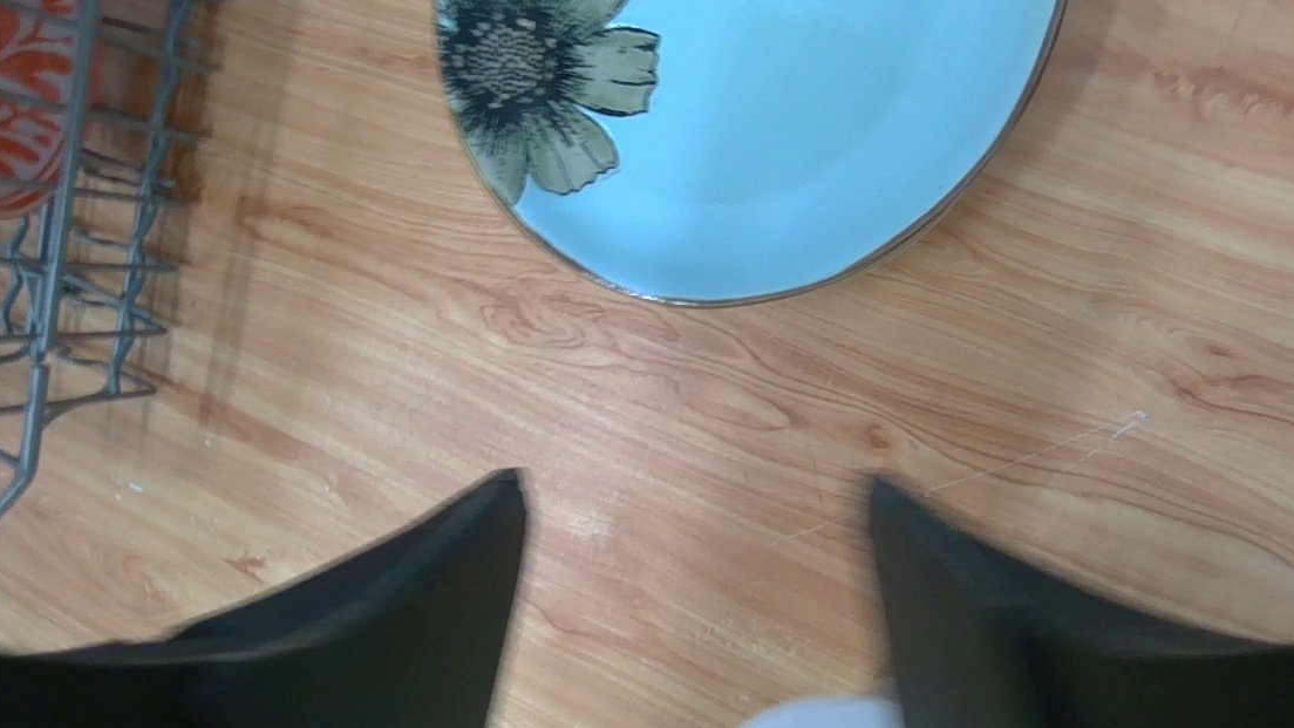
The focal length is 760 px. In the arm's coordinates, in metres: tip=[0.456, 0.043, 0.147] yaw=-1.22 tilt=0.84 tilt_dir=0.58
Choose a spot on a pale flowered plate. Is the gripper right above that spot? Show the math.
Pale flowered plate: pixel (728, 131)
Going straight down, the gripper lands at: (782, 425)
Gap right in the picture: about -0.015 m
Gap up in the picture: about 0.098 m
Picture right, in the arm's axes = (cos(yaw), sin(yaw)) = (cos(-1.22), sin(-1.22)) = (0.344, -0.939)
Picture up, in the arm's axes = (-sin(yaw), cos(yaw)) = (0.939, 0.344)
Move = gap right * picture right + gap up * picture up = -0.015 * (0.344, -0.939) + 0.098 * (0.939, 0.344) = (0.087, 0.048) m
New position = tip + move = (0.456, 0.043) + (0.087, 0.048) = (0.543, 0.091) m
Length of the move = sqrt(0.087^2 + 0.048^2) = 0.099 m
Lined up (within 0.02 m)? 0.099 >= 0.02, so no
